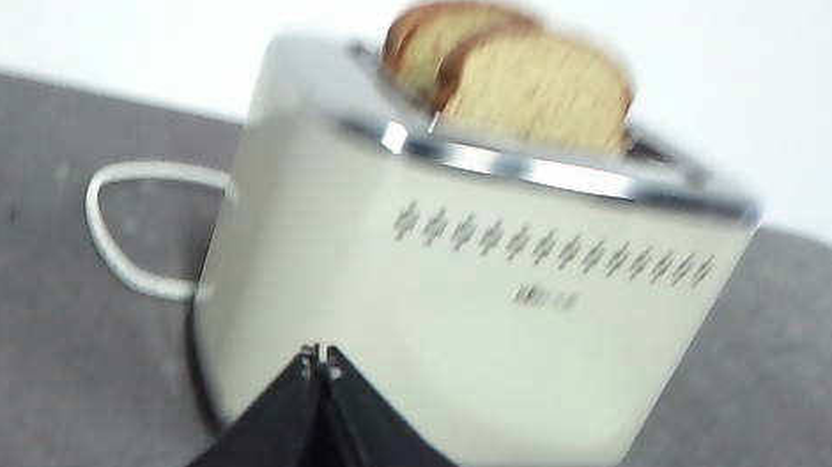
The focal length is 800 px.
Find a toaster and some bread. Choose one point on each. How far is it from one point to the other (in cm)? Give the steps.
Toaster: pixel (516, 289), depth ≈ 35.5 cm
Bread: pixel (537, 85), depth ≈ 37.2 cm
Gap in the image plane ≈ 9.4 cm
Depth gap = 37.2 - 35.5 = 1.7 cm
Total distance = √(gap in the image plane² + depth gap²) = √(9.4² + 1.7²) = 9.6 cm
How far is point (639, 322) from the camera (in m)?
0.384
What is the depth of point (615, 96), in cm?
38.5
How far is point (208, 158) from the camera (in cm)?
74.3
